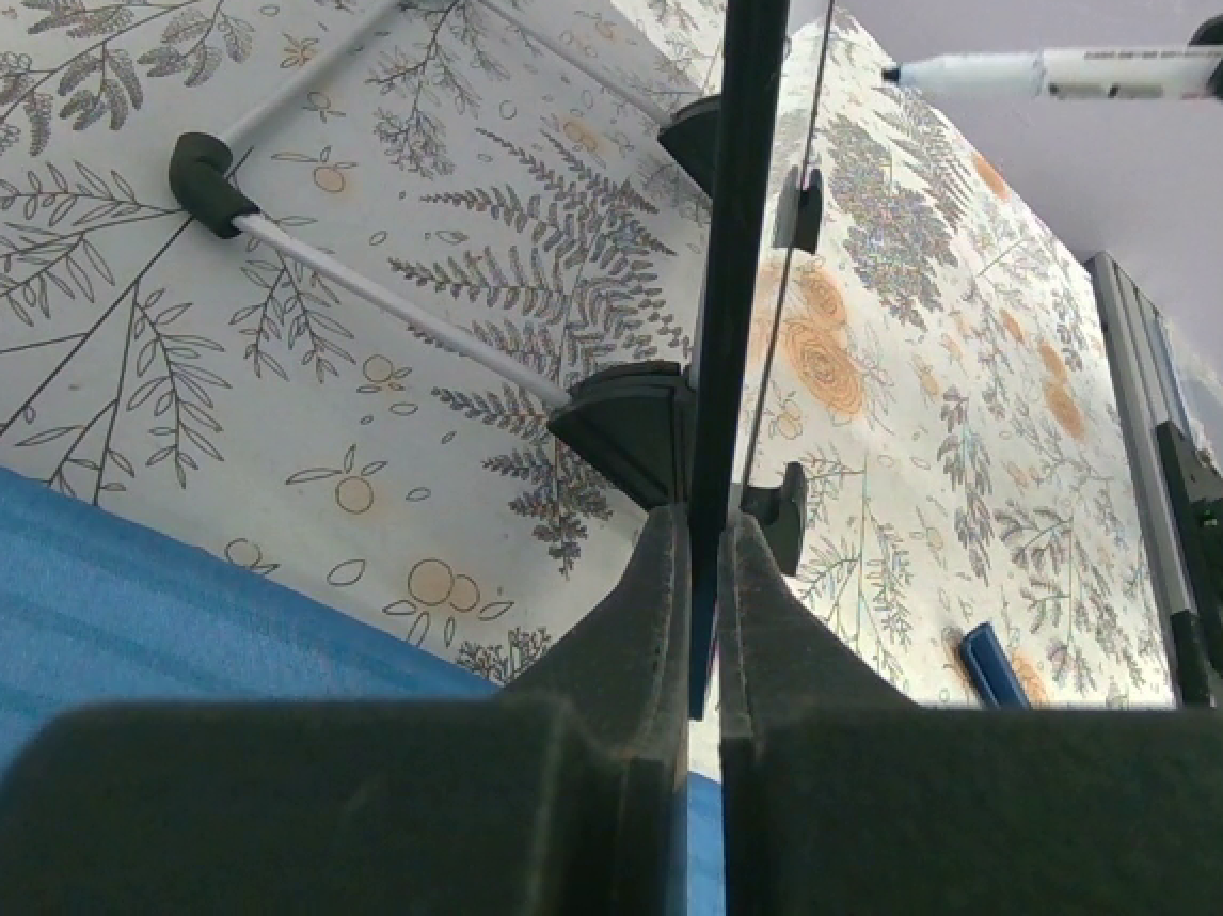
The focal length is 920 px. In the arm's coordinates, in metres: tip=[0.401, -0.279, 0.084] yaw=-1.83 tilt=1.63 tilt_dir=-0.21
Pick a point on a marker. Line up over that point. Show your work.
Marker: at (1076, 73)
Where the gripper would land: (485, 699)
Error right in the picture ≈ 0.040 m
Error up in the picture ≈ 0.096 m
Picture right, in the arm's axes = (cos(yaw), sin(yaw)) = (cos(-1.83), sin(-1.83)) = (-0.256, -0.967)
Picture up, in the arm's axes = (-sin(yaw), cos(yaw)) = (0.967, -0.256)
Move = error right × picture right + error up × picture up = 0.040 × (-0.256, -0.967) + 0.096 × (0.967, -0.256) = (0.083, -0.063) m
Goal = tip + move = (0.401, -0.279) + (0.083, -0.063) = (0.484, -0.342) m
Distance to move = √(0.083² + (-0.063)²) = 0.104 m
Lined up already (within 0.02 m)? 0.104 ≥ 0.02, so no
